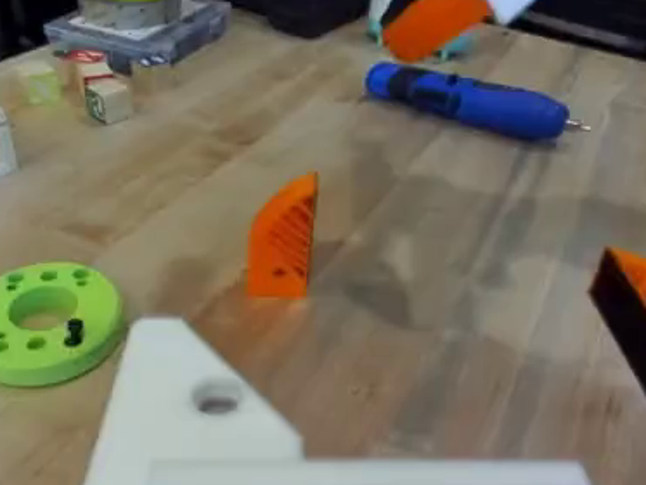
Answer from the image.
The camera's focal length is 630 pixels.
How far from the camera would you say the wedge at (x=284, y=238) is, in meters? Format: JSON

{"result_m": 0.40}

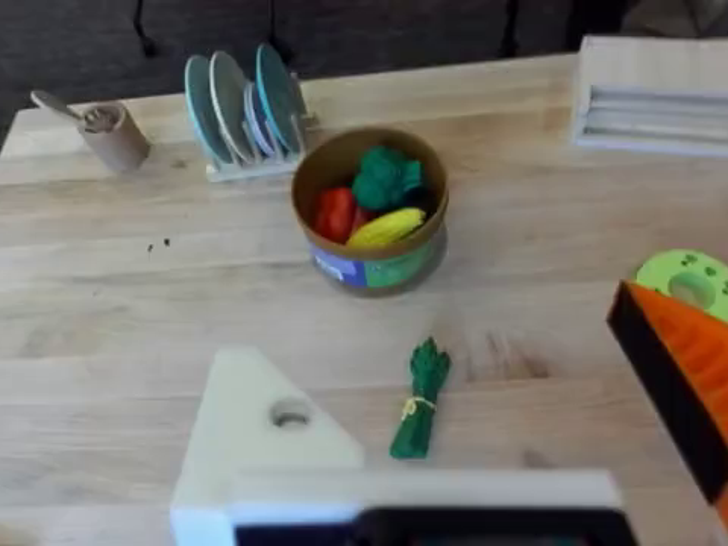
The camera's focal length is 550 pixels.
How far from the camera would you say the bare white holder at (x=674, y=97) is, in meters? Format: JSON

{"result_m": 0.57}

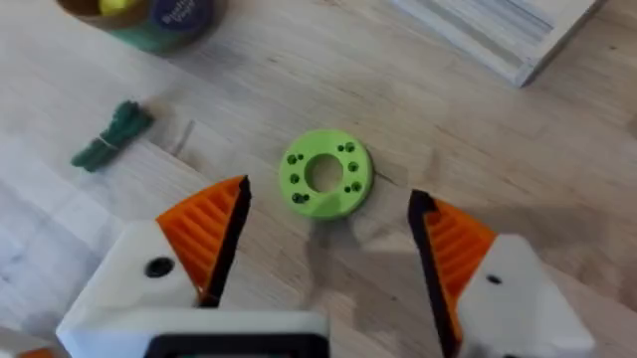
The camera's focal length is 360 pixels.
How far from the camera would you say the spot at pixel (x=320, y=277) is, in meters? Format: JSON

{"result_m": 0.35}

